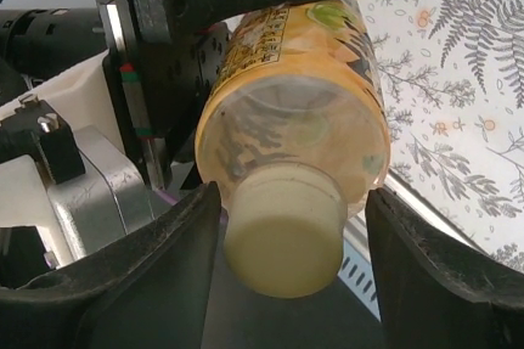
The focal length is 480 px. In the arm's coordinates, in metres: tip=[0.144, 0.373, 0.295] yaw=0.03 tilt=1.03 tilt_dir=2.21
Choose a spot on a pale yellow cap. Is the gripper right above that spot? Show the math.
Pale yellow cap: at (282, 238)
Where the gripper would land: (291, 194)
Offset right in the picture ≈ 0.015 m
Offset up in the picture ≈ -0.007 m
Picture right, in the arm's axes = (cos(yaw), sin(yaw)) = (cos(0.03), sin(0.03)) = (1.000, 0.030)
Picture up, in the arm's axes = (-sin(yaw), cos(yaw)) = (-0.030, 1.000)
Move = offset right * picture right + offset up * picture up = 0.015 * (1.000, 0.030) + (-0.007) * (-0.030, 1.000) = (0.015, -0.007) m
Target = tip + move = (0.144, 0.373) + (0.015, -0.007) = (0.159, 0.366) m
Distance to move = sqrt(0.015^2 + (-0.007)^2) = 0.017 m
Lined up (within 0.02 m)? 0.017 < 0.02, so yes
